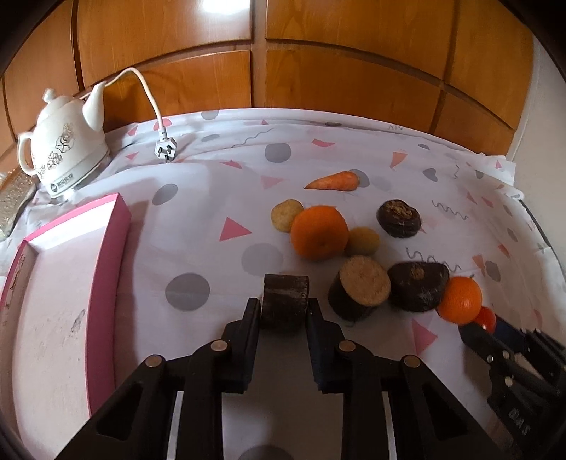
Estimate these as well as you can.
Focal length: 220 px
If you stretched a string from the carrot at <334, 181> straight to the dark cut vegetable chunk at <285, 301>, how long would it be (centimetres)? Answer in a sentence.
The Euclidean distance from the carrot at <334, 181> to the dark cut vegetable chunk at <285, 301> measures 15.3 cm.
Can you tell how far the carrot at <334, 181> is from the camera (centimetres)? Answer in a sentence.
Along the camera's viewing axis, the carrot at <334, 181> is 21.4 cm out.
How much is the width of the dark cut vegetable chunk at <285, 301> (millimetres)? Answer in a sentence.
The breadth of the dark cut vegetable chunk at <285, 301> is about 23 mm.
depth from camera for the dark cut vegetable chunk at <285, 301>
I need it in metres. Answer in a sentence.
Relative to the camera, the dark cut vegetable chunk at <285, 301> sits at a depth of 0.106 m.
